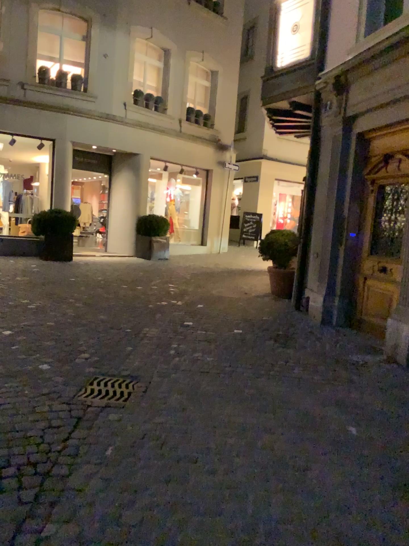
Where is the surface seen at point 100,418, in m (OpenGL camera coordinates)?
(-0.65, -0.95, -2.81)

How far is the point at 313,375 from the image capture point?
3.81 metres

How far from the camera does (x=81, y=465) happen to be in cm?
229

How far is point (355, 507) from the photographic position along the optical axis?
2055 mm

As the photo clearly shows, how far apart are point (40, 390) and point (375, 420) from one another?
2301 mm

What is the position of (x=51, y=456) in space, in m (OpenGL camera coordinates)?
(-0.80, -0.99, -2.35)

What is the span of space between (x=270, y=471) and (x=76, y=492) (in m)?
0.97

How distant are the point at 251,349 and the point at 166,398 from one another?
57.9 inches

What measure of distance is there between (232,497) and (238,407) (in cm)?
100

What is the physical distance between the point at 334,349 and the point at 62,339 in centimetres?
273

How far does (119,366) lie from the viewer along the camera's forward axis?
376cm

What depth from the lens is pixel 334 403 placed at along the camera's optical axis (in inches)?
127

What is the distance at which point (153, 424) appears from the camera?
2.77m

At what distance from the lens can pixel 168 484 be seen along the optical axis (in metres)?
2.16

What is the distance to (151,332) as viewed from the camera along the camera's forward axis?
4.70m

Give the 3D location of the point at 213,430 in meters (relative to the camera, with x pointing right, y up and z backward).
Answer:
(0.06, -0.99, -2.72)

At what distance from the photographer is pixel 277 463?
7.87ft
